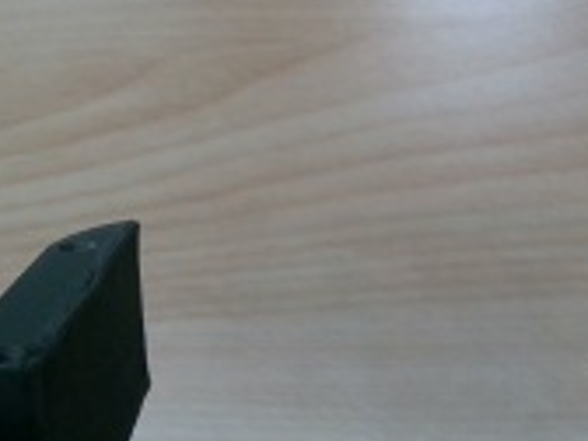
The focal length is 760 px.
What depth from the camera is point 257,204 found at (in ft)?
0.581

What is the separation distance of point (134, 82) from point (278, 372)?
10.0cm

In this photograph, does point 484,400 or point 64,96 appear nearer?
point 484,400

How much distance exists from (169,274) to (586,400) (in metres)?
0.089

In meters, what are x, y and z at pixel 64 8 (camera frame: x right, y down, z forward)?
(-0.071, -0.066, 0.238)

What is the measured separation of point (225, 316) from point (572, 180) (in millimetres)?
81

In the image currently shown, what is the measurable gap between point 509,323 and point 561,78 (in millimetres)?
70

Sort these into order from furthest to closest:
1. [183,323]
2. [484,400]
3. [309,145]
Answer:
1. [309,145]
2. [183,323]
3. [484,400]

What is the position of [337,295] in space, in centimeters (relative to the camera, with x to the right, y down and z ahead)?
(0.9, 1.6, 15.9)

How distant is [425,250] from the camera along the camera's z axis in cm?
16.1

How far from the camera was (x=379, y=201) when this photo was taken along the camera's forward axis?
0.562 feet

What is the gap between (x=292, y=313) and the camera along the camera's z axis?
0.158 m

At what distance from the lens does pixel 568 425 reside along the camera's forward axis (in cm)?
13.4

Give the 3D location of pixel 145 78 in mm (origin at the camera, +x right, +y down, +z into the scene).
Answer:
(-41, -39, 211)

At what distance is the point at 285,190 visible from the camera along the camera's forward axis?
17.8 centimetres

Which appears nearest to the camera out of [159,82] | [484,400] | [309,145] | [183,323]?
[484,400]

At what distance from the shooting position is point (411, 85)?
0.191 m

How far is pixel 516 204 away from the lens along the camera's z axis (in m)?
0.164

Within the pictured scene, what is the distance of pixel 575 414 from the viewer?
13.4cm

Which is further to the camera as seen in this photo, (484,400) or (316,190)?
(316,190)

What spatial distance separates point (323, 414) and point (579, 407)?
0.153 ft

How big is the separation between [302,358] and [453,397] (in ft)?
0.099

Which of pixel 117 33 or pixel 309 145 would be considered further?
pixel 117 33
